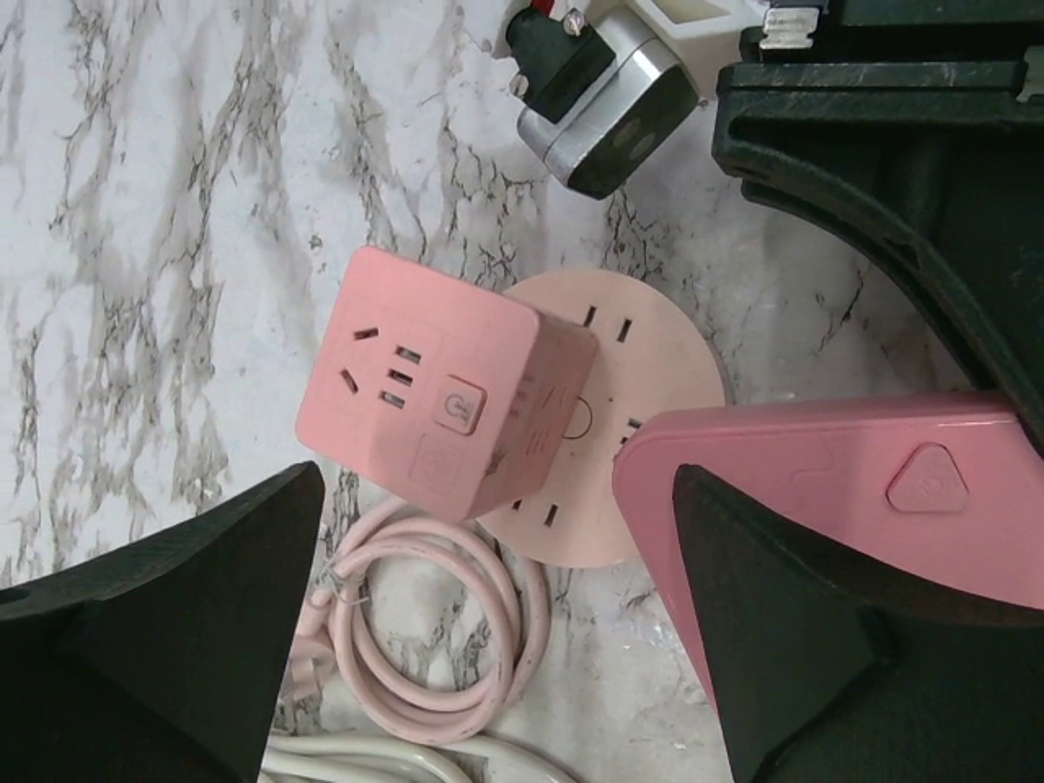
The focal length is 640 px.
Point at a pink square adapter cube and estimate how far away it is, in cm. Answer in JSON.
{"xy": [447, 384], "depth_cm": 16.8}
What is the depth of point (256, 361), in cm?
31.1
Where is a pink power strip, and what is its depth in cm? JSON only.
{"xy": [925, 485], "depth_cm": 13.5}
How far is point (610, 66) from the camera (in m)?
0.153
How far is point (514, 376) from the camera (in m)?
0.163
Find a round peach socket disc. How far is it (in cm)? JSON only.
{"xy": [654, 366], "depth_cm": 20.3}
